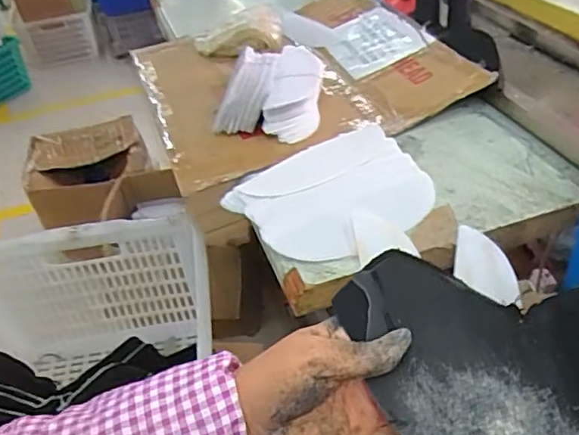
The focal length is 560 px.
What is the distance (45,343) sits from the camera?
3.414ft

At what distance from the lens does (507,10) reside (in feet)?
3.310

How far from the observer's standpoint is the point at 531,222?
25.15 inches

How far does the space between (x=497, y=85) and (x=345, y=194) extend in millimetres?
309

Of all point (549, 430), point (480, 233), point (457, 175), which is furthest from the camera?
point (457, 175)

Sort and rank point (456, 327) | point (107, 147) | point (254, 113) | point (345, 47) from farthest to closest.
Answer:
point (107, 147)
point (345, 47)
point (254, 113)
point (456, 327)

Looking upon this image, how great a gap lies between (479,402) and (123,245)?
2.529 ft

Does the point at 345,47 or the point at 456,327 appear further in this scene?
the point at 345,47

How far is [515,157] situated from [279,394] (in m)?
0.538

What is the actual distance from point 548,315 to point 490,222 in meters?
0.330

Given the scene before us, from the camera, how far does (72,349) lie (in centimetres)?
105.4

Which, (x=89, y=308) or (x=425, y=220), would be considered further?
(x=89, y=308)

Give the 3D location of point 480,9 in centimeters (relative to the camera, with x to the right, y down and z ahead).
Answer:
(35.2, -38.1, 102.9)

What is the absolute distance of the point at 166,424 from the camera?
32.7cm

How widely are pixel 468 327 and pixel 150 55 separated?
3.251 ft

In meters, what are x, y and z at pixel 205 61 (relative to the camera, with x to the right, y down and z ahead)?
(-0.155, -0.291, 1.086)

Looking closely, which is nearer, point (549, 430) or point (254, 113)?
point (549, 430)

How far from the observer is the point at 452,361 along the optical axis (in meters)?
0.298

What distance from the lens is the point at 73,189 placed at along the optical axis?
1590 mm

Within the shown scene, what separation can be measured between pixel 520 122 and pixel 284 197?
1.228 ft

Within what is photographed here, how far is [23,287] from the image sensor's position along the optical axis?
98.3 cm

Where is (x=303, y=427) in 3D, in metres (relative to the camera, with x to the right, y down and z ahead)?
(0.008, 0.124, 0.330)

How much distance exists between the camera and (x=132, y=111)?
239.8cm
